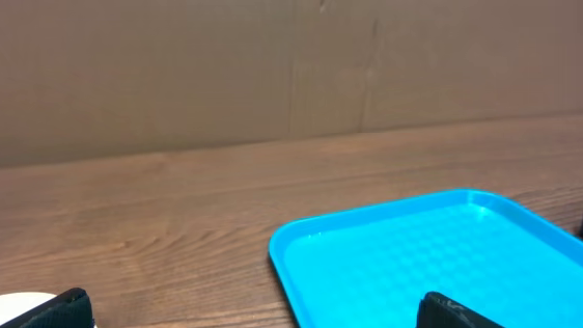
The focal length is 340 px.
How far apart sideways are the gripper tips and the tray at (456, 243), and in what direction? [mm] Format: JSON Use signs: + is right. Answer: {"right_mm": 217}
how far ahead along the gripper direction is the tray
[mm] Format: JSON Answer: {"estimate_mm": 226}
